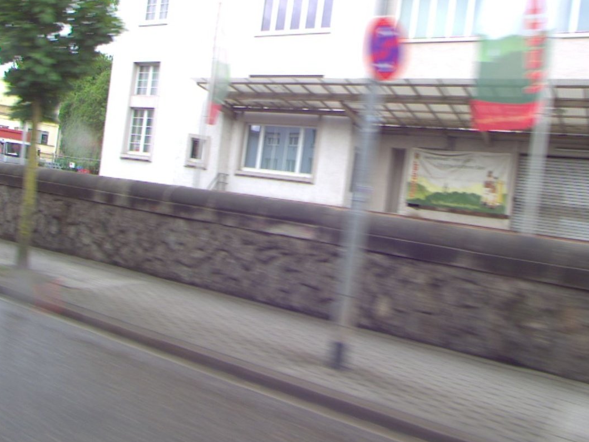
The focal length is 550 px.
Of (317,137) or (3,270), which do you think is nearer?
(3,270)

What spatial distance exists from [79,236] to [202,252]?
9.98 ft

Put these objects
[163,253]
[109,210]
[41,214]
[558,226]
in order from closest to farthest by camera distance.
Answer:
[163,253]
[109,210]
[41,214]
[558,226]

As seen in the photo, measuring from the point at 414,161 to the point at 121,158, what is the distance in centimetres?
1213

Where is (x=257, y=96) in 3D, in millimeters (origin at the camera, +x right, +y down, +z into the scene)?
(-1322, -4331, 19867)

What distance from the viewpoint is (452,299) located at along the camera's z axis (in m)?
6.44

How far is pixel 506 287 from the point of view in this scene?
6.13m

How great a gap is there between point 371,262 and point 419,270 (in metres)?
0.62

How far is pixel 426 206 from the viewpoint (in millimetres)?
19684

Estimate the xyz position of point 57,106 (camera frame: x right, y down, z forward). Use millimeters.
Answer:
(-3445, -1612, 8008)

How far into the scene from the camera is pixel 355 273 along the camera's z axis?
5.22 meters

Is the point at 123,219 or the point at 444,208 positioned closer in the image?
the point at 123,219

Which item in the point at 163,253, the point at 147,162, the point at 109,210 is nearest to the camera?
the point at 163,253

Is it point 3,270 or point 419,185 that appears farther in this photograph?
point 419,185

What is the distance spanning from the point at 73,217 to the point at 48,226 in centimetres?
83

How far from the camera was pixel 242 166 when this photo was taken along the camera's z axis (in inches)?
889

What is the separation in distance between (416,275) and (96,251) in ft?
19.7

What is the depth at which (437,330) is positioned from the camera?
653cm

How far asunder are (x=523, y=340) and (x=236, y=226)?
4.22m

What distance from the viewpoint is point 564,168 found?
58.7 ft

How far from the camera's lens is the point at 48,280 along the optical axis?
777 centimetres

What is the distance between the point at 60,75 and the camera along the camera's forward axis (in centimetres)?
782

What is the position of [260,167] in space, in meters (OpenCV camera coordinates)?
(-1.39, -2.08, 22.17)
